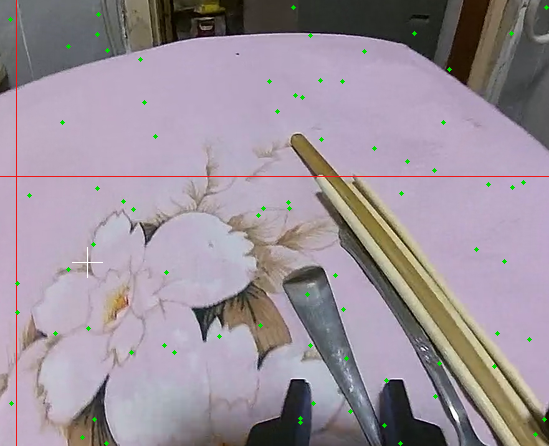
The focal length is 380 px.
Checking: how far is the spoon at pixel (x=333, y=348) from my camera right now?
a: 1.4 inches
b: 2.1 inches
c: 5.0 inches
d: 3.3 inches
c
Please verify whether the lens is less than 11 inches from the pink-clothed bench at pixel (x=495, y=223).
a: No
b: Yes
b
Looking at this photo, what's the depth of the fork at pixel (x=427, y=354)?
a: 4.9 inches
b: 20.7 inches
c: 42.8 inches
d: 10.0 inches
a
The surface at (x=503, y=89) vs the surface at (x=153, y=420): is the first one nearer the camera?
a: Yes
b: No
b
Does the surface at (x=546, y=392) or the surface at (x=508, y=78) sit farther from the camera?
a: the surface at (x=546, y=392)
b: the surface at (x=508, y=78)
b
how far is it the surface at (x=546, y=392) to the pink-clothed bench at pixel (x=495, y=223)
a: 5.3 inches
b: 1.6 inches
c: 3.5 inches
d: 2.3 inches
c
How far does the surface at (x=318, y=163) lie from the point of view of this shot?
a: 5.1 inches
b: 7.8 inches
b
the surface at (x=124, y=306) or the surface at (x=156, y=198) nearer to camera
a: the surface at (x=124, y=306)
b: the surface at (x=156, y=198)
a
